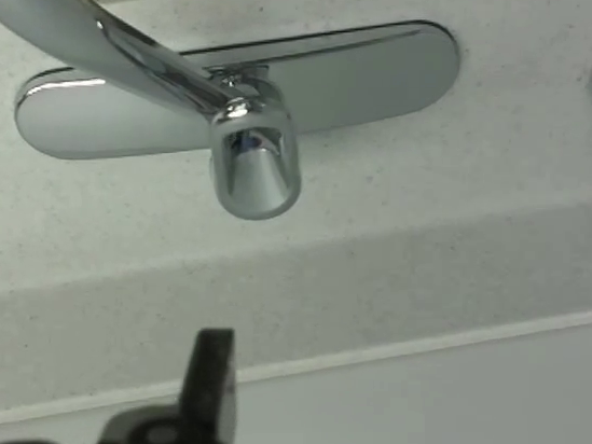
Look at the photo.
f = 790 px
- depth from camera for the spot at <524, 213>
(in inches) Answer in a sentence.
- The z-distance from the camera to the spot at <524, 213> is 23 in.
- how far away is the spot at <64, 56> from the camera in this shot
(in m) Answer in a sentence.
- The spot at <64, 56> lies at roughly 0.29 m from the camera.
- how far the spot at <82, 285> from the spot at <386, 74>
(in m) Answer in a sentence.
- A string stretched from the spot at <82, 285> to the spot at <386, 74> would measure 0.26 m.
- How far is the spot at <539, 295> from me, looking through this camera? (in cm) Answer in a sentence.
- The spot at <539, 295> appears at a camera distance of 53 cm.
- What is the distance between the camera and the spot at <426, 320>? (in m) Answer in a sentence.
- The spot at <426, 320> lies at roughly 0.52 m from the camera.
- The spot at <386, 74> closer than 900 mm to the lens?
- Yes
